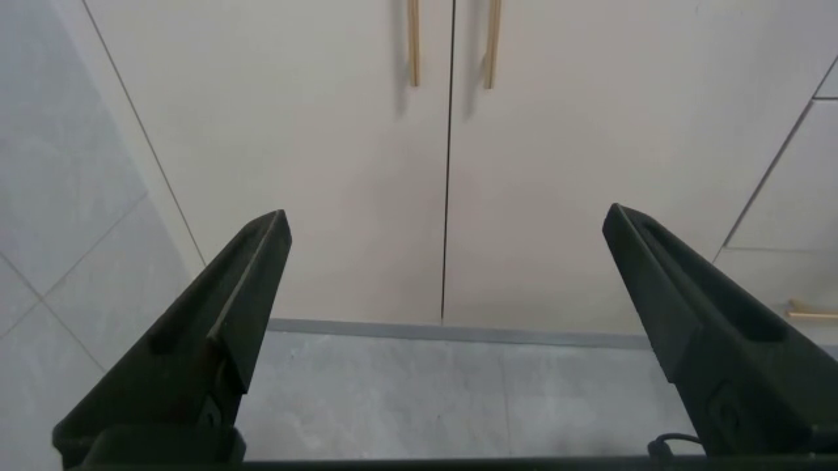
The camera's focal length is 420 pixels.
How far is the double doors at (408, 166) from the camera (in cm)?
55.3
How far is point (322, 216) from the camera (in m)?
0.62
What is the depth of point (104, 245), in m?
0.55
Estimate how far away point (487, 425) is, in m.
0.73
